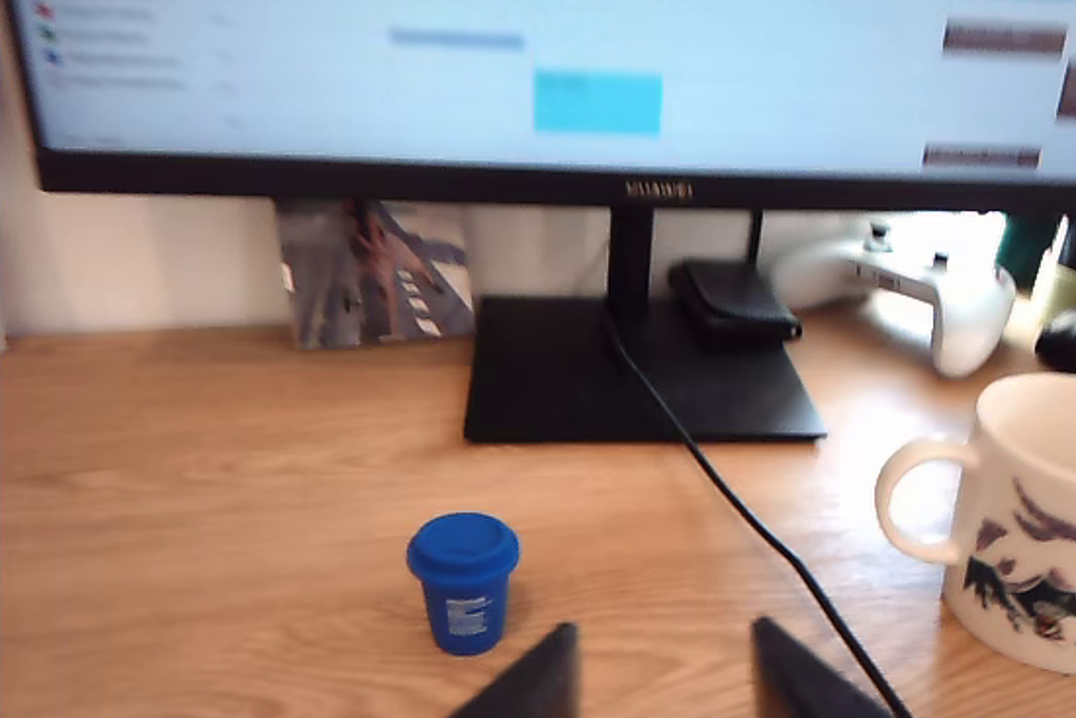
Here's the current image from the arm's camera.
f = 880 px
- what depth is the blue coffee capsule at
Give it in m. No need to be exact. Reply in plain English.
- The blue coffee capsule sits 0.27m from the camera.
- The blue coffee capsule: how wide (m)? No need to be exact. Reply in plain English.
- In reality, the blue coffee capsule is 0.03m wide.
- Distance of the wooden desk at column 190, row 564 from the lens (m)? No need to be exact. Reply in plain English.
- The wooden desk lies at roughly 0.33m from the camera.
